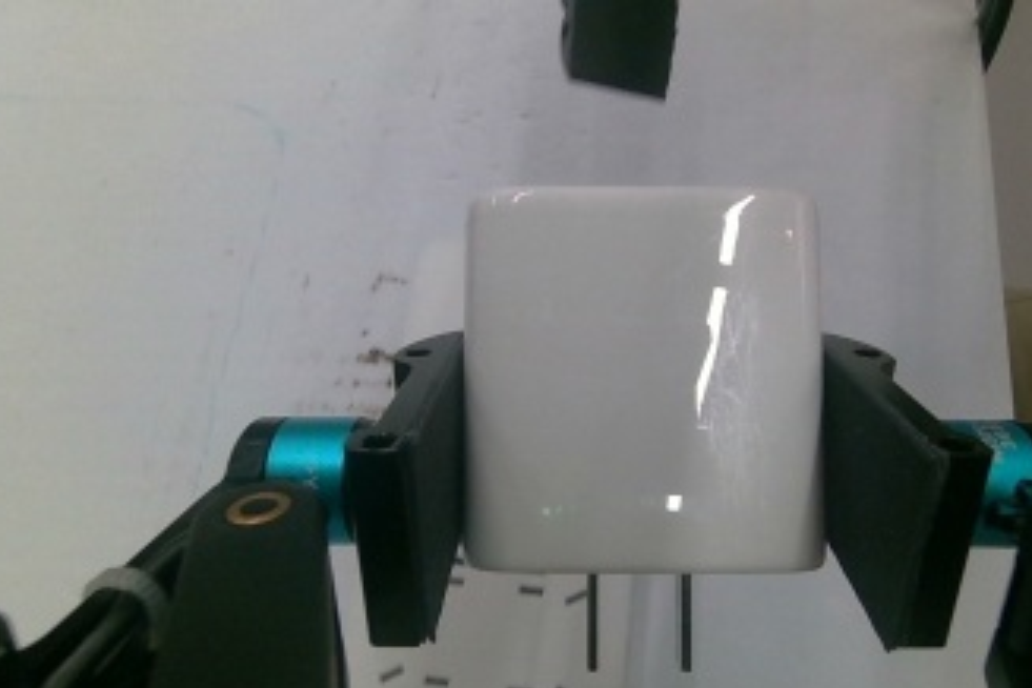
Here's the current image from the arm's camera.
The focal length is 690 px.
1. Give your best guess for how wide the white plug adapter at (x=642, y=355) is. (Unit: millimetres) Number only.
49
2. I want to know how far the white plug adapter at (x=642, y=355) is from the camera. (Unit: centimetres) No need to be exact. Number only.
10
